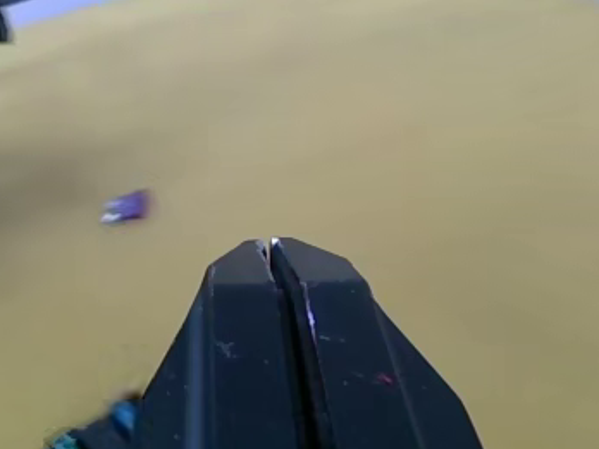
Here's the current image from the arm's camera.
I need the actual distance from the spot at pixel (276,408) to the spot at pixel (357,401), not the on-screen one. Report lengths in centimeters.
0.8

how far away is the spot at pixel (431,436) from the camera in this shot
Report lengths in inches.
2.5

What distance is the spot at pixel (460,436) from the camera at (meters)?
0.066

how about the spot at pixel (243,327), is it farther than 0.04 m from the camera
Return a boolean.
True

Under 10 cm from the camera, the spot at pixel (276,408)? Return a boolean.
True

